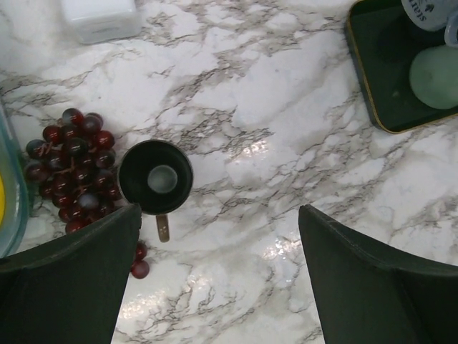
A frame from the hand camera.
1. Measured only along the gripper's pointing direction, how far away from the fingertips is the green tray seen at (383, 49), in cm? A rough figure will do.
30 cm from the fingertips.
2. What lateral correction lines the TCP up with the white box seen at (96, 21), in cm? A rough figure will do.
For the white box seen at (96, 21): 13 cm left.
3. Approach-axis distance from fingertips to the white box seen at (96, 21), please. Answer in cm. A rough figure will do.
Still 23 cm.
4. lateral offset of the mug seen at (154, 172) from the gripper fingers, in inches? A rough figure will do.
3 in left.
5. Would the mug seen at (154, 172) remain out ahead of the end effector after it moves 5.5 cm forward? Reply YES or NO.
YES
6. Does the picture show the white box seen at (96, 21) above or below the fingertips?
The white box seen at (96, 21) appears above the fingertips in the picture.
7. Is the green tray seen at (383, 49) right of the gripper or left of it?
Right, as far as I can tell.
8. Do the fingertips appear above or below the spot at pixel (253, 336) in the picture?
In the picture, the fingertips are above the spot at pixel (253, 336).
